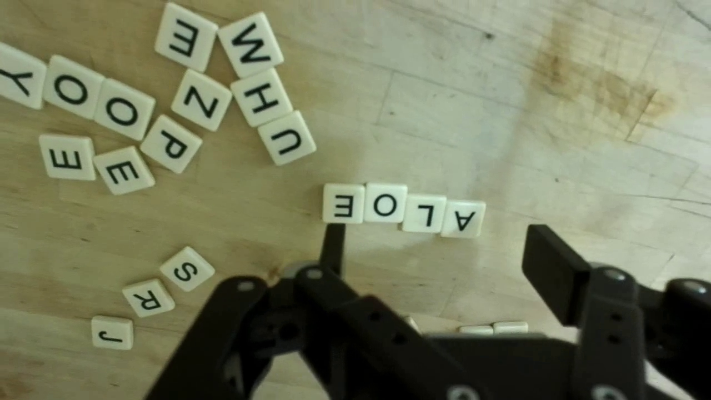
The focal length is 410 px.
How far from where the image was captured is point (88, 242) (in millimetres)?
190

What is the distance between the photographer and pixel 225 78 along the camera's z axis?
15.9 cm

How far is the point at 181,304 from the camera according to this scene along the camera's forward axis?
0.209 m

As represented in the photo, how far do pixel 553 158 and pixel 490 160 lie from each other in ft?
0.094

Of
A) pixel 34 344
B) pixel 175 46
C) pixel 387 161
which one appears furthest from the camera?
pixel 34 344

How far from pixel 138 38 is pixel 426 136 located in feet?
0.388

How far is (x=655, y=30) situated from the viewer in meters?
0.160

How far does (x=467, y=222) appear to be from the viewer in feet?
0.641

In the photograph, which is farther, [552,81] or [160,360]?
[160,360]

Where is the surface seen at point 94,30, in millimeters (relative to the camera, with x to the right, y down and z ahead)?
(-97, -63, 150)

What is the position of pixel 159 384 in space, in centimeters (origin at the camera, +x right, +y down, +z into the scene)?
(-3.9, 3.6, 8.0)

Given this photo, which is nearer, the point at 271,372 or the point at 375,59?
the point at 375,59

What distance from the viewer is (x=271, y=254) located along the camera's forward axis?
0.198 meters

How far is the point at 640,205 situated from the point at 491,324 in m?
0.096

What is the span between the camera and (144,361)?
0.225 meters

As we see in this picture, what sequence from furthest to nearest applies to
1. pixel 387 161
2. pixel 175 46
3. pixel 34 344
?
pixel 34 344, pixel 387 161, pixel 175 46

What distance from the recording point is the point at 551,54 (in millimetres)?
162

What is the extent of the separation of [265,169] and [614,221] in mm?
169

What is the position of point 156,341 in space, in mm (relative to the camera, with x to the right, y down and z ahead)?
(-109, 75, 219)

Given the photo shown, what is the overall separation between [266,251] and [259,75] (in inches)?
3.27

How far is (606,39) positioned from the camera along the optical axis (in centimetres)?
16.1

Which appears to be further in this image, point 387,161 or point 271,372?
point 271,372

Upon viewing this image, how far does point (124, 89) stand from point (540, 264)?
0.171m
